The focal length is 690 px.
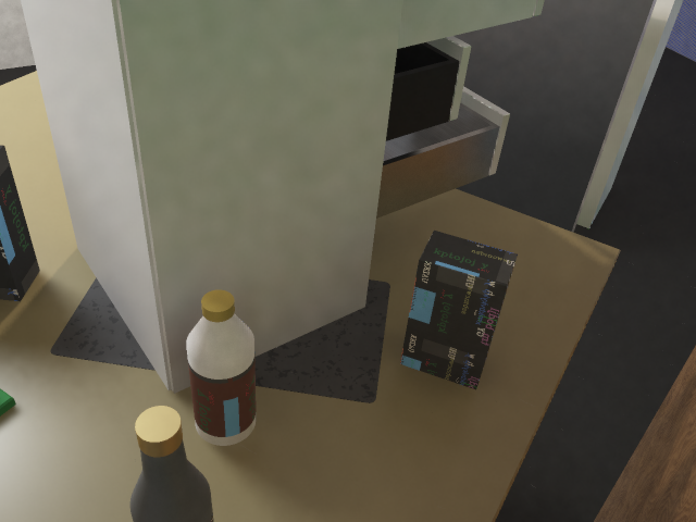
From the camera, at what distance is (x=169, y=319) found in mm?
700

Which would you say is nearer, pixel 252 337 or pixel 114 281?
pixel 252 337

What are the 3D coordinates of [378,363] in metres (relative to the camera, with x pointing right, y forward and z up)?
(0.037, 0.827, -0.124)

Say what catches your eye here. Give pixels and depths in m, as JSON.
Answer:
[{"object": "box", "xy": [456, 308], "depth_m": 0.744}, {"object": "bottle", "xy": [222, 372], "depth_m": 0.650}]

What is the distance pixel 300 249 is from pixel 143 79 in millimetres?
280

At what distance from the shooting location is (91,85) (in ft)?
2.00

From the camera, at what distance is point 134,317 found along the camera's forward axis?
2.598ft

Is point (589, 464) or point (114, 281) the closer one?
point (114, 281)

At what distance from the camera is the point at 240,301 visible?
750 millimetres

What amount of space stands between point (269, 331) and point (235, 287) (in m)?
0.10

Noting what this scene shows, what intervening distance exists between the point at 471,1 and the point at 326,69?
0.20m

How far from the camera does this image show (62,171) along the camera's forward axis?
853mm

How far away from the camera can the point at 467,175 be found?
0.91 metres

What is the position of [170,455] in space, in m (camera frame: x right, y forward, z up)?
(-0.121, 0.469, -0.132)

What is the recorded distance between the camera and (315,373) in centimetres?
80.8

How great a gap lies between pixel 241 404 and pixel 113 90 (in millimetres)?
323

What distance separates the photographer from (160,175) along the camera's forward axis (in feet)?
1.95
